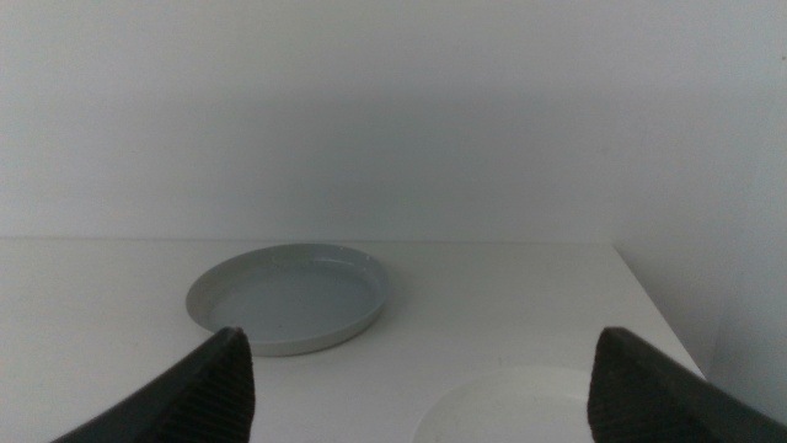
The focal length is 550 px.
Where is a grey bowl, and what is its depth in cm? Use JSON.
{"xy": [290, 297], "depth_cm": 54.9}
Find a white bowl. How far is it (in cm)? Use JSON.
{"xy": [510, 405], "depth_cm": 39.5}
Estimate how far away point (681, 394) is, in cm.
8.8
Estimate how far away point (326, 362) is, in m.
0.45
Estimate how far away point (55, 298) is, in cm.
55.2
